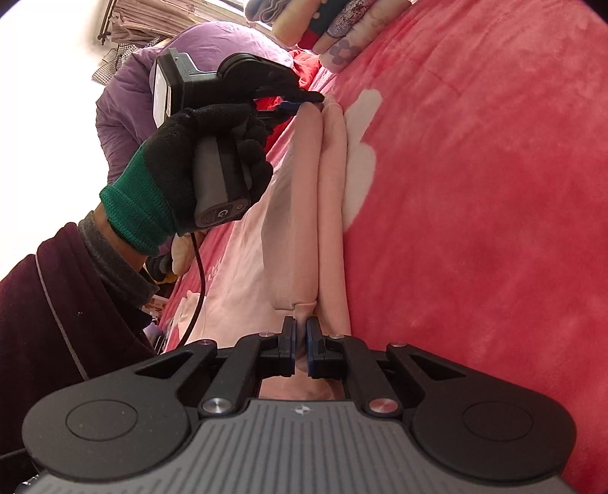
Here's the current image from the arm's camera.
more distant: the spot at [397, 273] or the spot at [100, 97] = The spot at [100, 97].
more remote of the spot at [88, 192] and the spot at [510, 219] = The spot at [88, 192].
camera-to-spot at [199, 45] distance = 55 cm.
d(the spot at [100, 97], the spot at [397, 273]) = 103 cm.
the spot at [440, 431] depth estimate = 4 cm.
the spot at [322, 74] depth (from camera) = 62 cm.
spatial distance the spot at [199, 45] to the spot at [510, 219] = 79 cm.
